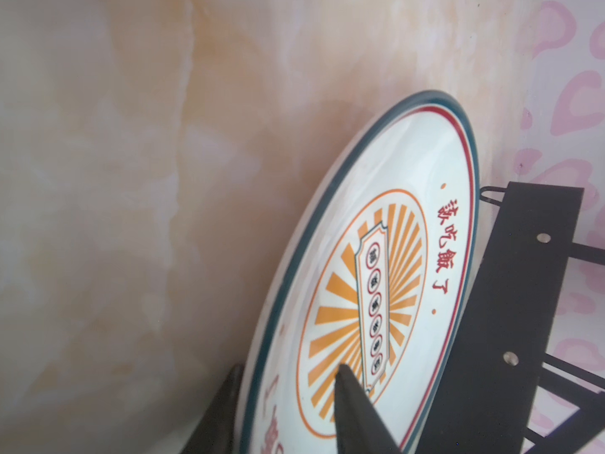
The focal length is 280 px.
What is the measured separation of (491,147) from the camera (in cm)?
28.2

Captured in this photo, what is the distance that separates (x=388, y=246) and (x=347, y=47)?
0.081 m

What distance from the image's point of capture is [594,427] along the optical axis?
174 millimetres

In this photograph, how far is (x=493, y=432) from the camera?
18.7 cm

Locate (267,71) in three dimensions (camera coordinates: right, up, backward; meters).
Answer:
(-0.009, 0.039, -0.074)

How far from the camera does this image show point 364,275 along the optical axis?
127 mm

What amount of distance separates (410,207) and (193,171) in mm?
109

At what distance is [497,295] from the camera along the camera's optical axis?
0.742ft

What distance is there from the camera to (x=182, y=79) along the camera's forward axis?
59mm

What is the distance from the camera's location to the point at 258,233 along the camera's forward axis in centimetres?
8.3

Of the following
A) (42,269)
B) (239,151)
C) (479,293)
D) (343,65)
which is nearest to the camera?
(42,269)

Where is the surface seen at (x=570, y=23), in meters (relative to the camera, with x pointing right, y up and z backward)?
(0.319, 0.228, -0.345)

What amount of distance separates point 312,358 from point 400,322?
0.261ft

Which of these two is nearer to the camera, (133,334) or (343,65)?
(133,334)

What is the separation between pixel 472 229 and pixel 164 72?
201mm

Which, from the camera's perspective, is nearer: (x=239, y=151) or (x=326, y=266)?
(x=239, y=151)

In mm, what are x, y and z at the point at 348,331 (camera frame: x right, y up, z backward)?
(20, -43, -127)

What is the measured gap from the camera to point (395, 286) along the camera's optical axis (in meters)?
0.153

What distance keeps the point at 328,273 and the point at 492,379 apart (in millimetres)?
174

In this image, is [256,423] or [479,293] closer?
[256,423]

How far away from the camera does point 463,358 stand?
0.704 feet

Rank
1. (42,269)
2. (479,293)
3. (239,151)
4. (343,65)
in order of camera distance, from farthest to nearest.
1. (479,293)
2. (343,65)
3. (239,151)
4. (42,269)

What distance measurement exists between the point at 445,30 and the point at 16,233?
0.192 metres
